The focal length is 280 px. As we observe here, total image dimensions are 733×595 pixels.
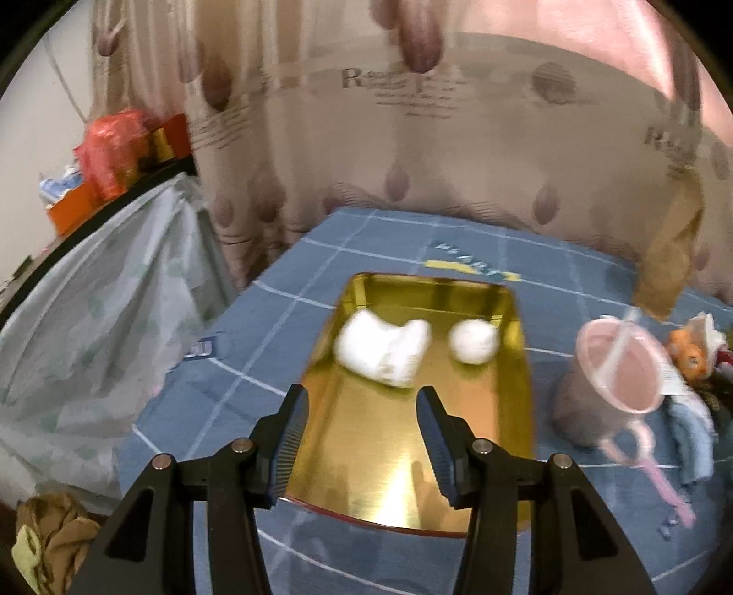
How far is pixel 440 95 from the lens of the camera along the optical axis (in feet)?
1.093

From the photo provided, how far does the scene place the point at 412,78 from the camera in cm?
32.4

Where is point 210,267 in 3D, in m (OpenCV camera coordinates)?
(-0.403, -0.128, 0.668)

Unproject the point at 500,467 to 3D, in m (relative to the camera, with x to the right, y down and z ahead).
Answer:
(0.039, 0.042, 0.063)

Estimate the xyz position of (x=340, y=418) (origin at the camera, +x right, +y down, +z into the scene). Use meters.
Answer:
(-0.018, 0.089, 0.232)

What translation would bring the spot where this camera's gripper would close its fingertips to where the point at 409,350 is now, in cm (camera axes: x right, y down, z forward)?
(4.1, -0.5, 10.6)

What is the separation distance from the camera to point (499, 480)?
58mm

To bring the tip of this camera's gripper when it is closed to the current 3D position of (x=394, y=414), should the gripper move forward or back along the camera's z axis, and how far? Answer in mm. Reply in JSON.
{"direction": "forward", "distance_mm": 100}

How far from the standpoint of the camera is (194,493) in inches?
2.40

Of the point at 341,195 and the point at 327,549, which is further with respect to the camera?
the point at 341,195

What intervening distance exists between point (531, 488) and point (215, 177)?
638 millimetres

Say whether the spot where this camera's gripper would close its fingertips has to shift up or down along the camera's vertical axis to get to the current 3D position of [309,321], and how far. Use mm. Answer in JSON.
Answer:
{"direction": "up", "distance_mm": 27}

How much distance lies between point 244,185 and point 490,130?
0.517 metres

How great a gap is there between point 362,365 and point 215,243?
618 mm

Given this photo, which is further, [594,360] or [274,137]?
[274,137]

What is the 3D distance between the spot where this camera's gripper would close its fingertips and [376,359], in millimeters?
115

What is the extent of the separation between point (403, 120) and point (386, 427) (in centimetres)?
46.1

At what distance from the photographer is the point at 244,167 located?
0.528 m

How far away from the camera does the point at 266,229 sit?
0.686m

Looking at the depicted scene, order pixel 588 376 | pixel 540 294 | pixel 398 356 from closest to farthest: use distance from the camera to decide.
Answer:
pixel 588 376, pixel 398 356, pixel 540 294

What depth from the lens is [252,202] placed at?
0.600 m

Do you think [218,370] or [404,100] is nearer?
[218,370]

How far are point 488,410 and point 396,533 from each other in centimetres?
13.1

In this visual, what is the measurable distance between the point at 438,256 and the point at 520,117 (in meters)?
0.282

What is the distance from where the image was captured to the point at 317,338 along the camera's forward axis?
0.309 m

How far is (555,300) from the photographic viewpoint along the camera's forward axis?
309 millimetres

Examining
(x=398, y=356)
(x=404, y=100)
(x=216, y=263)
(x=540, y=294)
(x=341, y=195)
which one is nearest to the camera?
(x=398, y=356)
